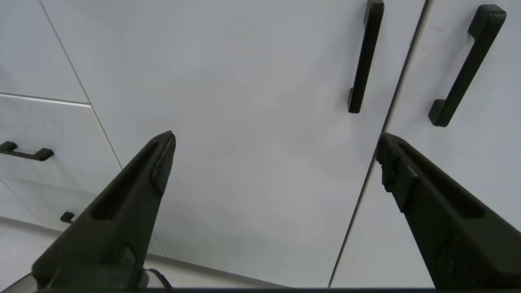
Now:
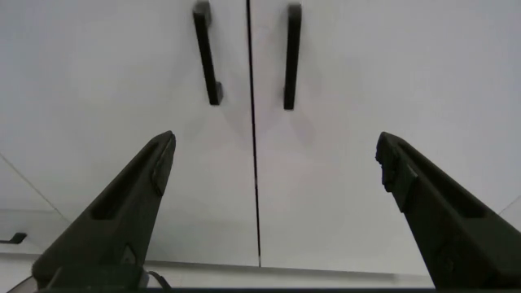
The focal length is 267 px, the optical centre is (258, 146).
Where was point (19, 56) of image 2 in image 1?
[152, 45]
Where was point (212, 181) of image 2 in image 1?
[307, 195]
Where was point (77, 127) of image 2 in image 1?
[181, 121]
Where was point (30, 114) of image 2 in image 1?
[140, 103]
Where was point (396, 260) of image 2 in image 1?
out of view
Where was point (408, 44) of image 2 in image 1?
out of view
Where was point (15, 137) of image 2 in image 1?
[116, 125]
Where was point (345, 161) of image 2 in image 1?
[477, 191]
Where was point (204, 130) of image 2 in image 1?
[321, 139]
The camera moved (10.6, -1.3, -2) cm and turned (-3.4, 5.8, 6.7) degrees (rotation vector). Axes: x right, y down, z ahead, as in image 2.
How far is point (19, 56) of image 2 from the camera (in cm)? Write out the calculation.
Same point in image 1: (152, 45)
Lens distortion: small
With the camera's turn undone = (152, 45) rotated by (3.4, -5.8, -6.7) degrees = (103, 37)
Parallax in x = 103 − 19 = 84 px
Pixels from centre = 103 − 258 = -155 px
Depth = (focal length × move right − pixels from centre × move ahead) / parallax = (267 × 10.6 − (-155) × (-2)) / 84 = (2830.2 − 310) / 84 = 2520.2 / 84 = 30.0 cm
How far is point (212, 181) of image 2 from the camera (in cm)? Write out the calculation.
Same point in image 1: (307, 195)
Lens distortion: small
With the camera's turn undone = (307, 195) rotated by (3.4, -5.8, -6.7) degrees = (284, 174)
Parallax in x = 284 − 212 = 72 px
Pixels from centre = 284 − 258 = 26 px
Depth = (focal length × move right − pixels from centre × move ahead) / parallax = (267 × 10.6 − 26 × (-2)) / 72 = (2830.2 − (-52)) / 72 = 2882.2 / 72 = 40.0 cm
